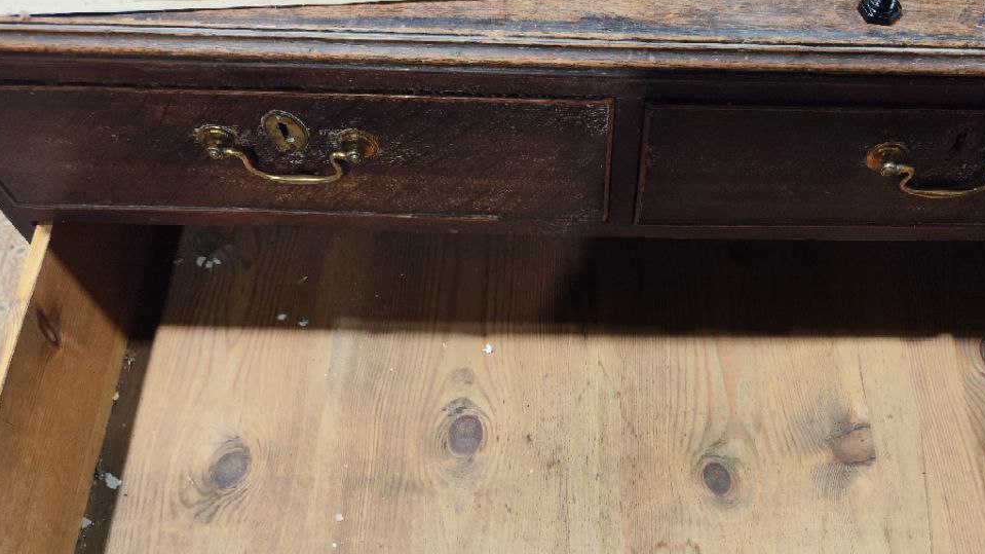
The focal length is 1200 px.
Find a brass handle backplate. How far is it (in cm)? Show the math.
Location: (337, 159)
Opposite edges: (201, 146), (377, 151)
Span in pixels = √((377 − 201)² + (151 − 146)²) = 176 px
Real span ≈ 12.0 cm
Depth = focal length × real span / span in pixels = 1200 × 12.0 / 176 = 81.8 cm
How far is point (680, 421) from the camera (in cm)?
101.8
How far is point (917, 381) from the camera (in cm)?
104.7
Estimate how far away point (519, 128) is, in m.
0.816
